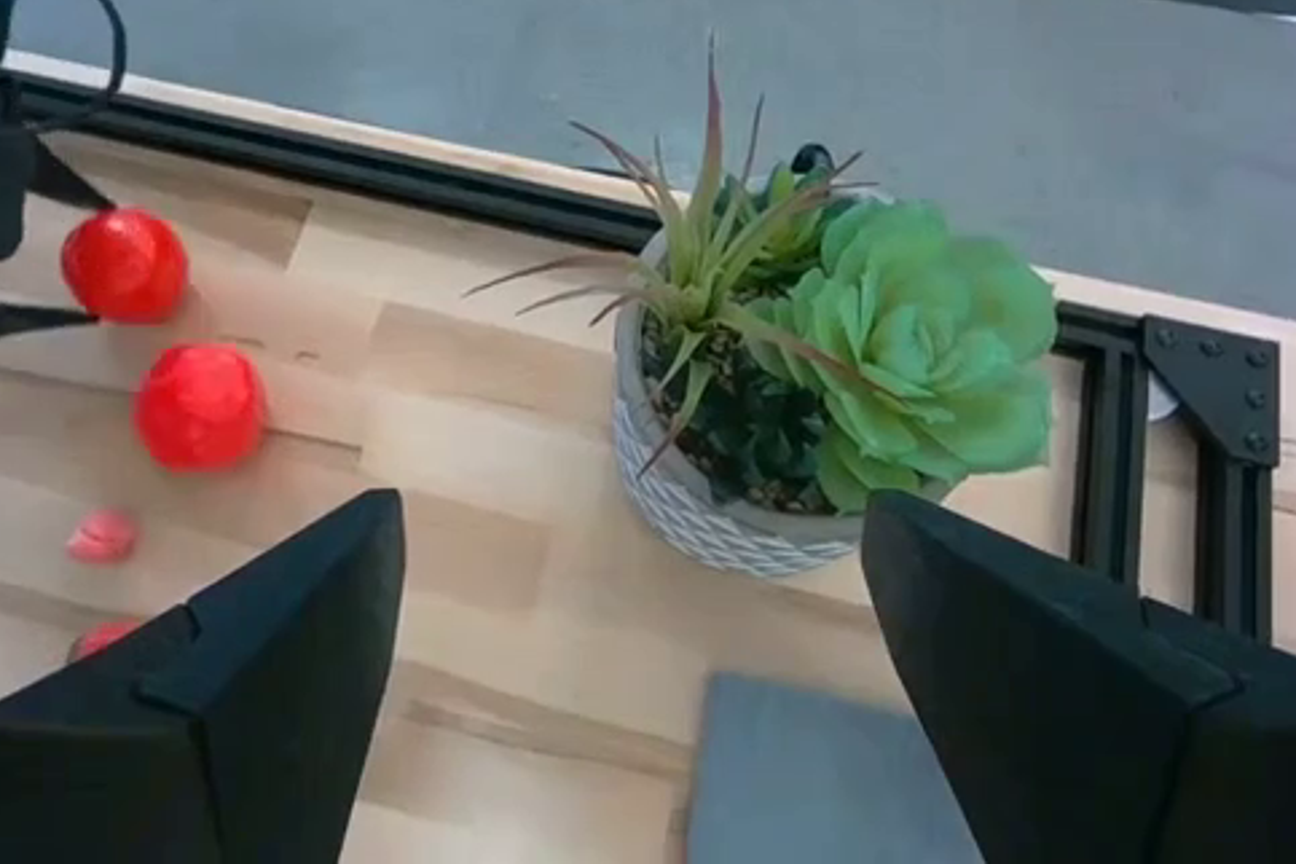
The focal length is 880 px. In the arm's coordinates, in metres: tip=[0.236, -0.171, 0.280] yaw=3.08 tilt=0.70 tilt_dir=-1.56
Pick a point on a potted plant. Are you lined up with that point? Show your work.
Potted plant: at (798, 382)
Going straight down, the gripper lands at: (637, 639)
Error right in the picture: about 0.046 m
Error up in the picture: about 0.065 m
Picture right, in the arm's axes = (cos(yaw), sin(yaw)) = (cos(3.08), sin(3.08)) = (-0.998, 0.062)
Picture up, in the arm's axes = (-sin(yaw), cos(yaw)) = (-0.062, -0.998)
Move = error right * picture right + error up * picture up = 0.046 * (-0.998, 0.062) + 0.065 * (-0.062, -0.998) = (-0.050, -0.062) m
Goal = tip + move = (0.236, -0.171) + (-0.050, -0.062) = (0.186, -0.233) m
Distance to move = sqrt((-0.050)^2 + (-0.062)^2) = 0.080 m
Lined up (within 0.02 m)? 0.080 >= 0.02, so no
